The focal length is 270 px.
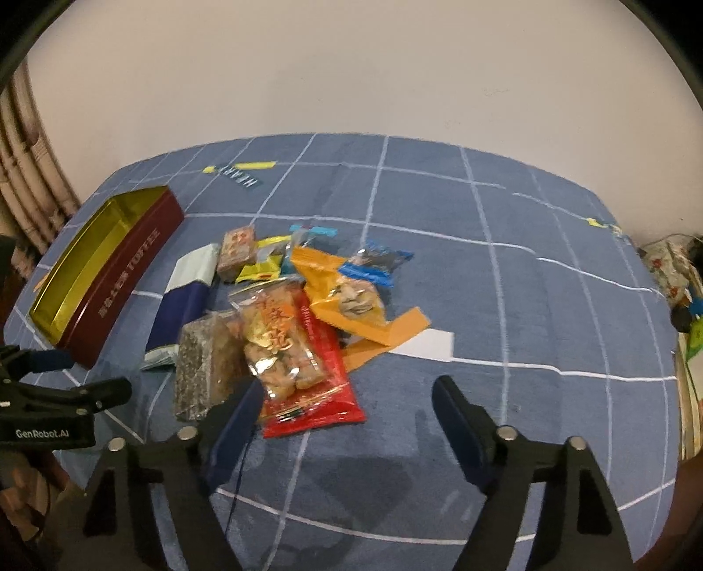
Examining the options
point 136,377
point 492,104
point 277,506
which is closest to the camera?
point 277,506

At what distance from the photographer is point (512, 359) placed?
17.2cm

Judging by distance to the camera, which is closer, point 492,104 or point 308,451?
point 308,451

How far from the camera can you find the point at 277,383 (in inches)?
5.68

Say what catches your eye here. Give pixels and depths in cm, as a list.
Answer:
- fried-twist bag (290, 347): 15.2 cm

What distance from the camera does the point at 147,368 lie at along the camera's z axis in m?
0.17

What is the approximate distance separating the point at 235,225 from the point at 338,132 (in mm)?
272

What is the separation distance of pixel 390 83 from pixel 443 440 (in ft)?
1.52

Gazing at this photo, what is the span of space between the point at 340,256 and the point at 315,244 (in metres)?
0.03

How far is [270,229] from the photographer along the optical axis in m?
0.27

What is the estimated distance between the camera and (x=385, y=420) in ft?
0.52

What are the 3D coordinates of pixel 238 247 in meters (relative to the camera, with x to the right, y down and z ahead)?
(-0.094, -0.049, 0.219)

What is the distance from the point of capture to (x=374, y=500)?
5.07 inches

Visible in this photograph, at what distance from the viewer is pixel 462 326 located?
192 mm

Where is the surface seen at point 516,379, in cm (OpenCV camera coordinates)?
(12.4, 5.6, 16.4)

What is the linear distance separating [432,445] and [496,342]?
9.1 cm

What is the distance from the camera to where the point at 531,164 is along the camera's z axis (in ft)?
1.13

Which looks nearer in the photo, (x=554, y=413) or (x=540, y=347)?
(x=554, y=413)
